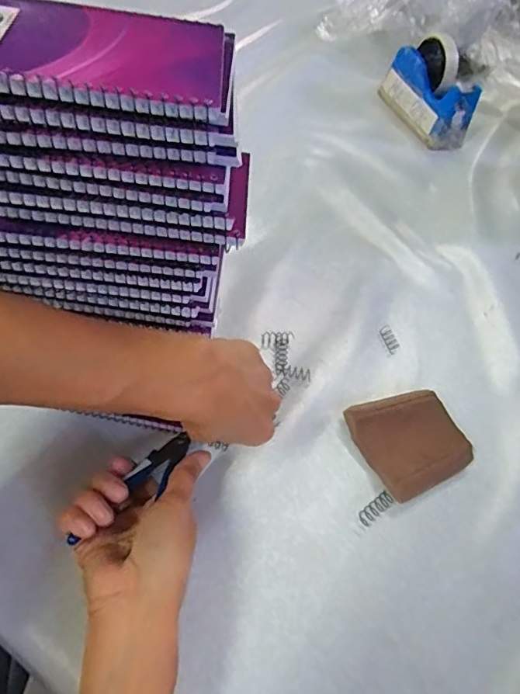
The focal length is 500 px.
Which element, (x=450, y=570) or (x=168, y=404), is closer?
(x=168, y=404)

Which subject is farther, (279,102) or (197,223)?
(279,102)

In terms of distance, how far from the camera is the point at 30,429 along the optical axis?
1.341 ft

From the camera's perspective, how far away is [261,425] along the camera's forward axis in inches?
13.32

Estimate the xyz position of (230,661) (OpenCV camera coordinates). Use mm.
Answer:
(-19, 210, 335)

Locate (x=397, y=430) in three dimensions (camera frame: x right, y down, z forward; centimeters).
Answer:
(12.1, 7.3, 44.0)

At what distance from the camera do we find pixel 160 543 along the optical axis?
0.995ft

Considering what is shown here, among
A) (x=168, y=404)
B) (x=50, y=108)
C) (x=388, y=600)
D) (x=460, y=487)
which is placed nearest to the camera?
(x=50, y=108)

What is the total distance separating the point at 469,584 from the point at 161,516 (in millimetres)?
244

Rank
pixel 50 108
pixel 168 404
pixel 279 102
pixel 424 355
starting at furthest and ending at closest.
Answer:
pixel 279 102 → pixel 424 355 → pixel 168 404 → pixel 50 108

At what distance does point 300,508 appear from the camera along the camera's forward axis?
40.6cm

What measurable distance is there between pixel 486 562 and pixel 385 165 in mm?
543

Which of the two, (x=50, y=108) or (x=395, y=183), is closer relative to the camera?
(x=50, y=108)

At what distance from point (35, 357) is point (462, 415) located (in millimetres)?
389

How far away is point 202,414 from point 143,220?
4.33 inches

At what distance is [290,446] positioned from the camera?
17.16 inches

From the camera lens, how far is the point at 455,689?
34.1 centimetres

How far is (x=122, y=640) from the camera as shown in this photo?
27.2 centimetres

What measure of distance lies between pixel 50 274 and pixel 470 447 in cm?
36.6

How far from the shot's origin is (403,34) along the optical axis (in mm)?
914

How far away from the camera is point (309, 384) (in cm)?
47.6

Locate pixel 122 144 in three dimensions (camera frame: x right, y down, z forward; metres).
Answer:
(-0.062, -0.092, 0.227)

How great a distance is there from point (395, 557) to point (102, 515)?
224mm
